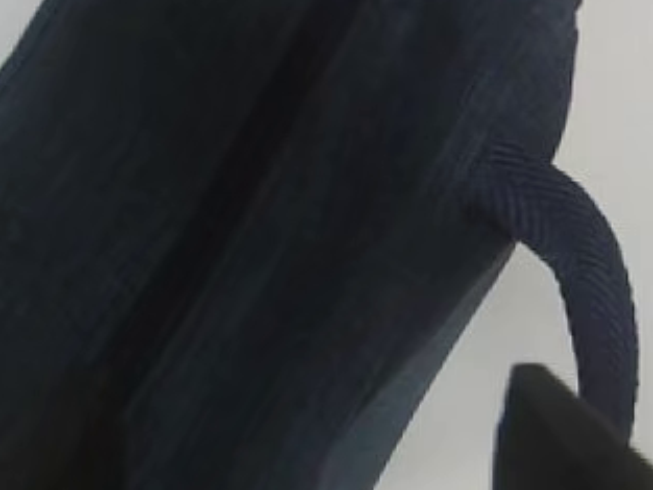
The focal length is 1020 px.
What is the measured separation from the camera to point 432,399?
0.361 metres

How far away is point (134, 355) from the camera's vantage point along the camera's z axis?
0.121 metres

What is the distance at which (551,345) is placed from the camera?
368 mm

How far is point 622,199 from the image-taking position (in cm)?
37.4

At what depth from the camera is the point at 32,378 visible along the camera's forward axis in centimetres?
12.0

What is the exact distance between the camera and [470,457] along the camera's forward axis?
1.188 ft

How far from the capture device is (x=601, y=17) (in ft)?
1.237

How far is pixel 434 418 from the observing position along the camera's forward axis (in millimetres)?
361

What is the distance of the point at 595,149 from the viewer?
0.374 meters
